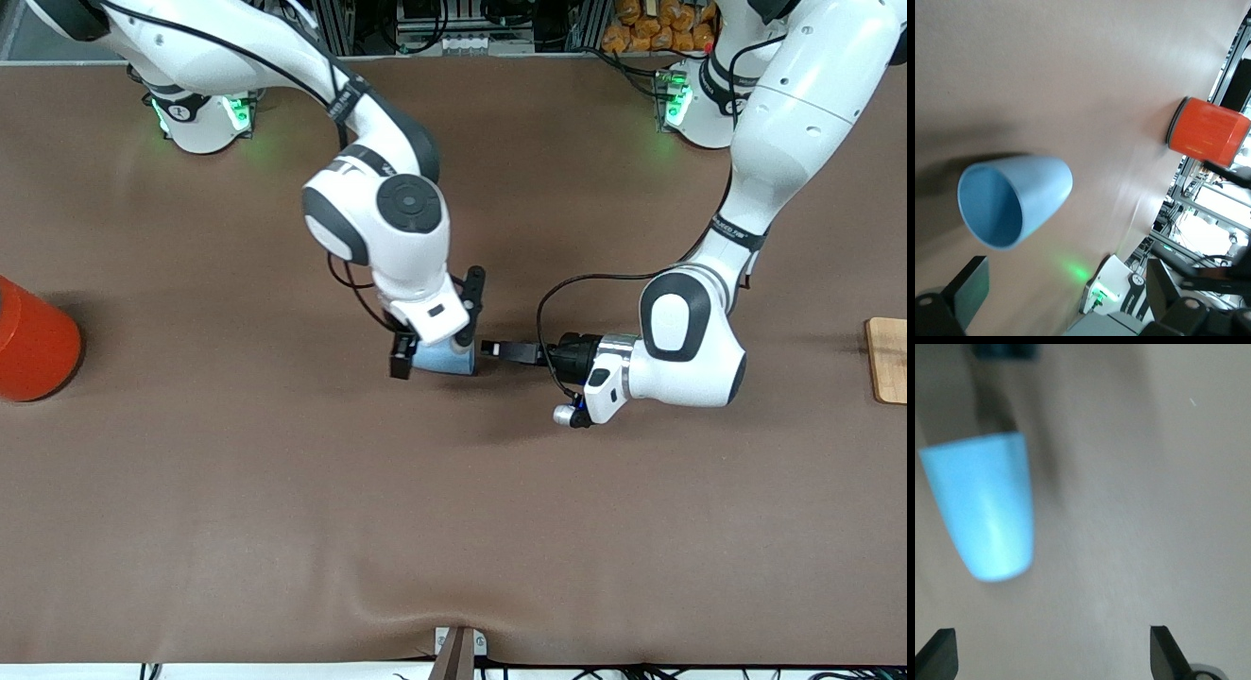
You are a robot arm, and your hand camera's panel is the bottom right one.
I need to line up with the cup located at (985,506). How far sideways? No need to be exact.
Left: 5 cm.
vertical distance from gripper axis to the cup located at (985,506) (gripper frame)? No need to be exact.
Up: 6 cm.
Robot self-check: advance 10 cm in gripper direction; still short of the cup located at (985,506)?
No.
